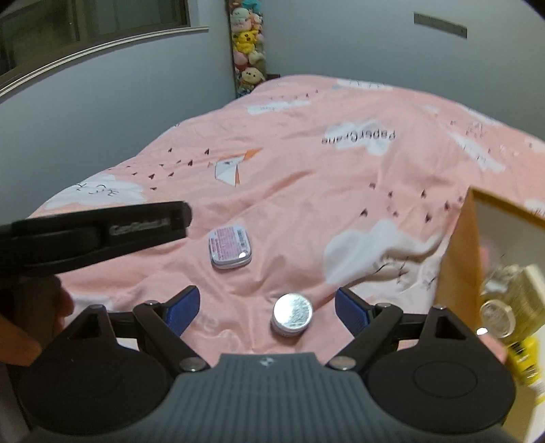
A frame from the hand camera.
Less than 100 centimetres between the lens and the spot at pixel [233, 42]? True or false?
false
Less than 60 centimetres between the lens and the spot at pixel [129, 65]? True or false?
false
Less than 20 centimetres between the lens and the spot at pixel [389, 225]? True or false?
false
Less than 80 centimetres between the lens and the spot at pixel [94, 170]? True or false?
false
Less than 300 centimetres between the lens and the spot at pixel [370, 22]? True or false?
true
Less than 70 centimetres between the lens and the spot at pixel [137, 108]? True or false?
false
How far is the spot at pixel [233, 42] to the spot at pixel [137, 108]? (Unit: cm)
approx. 105.6 centimetres
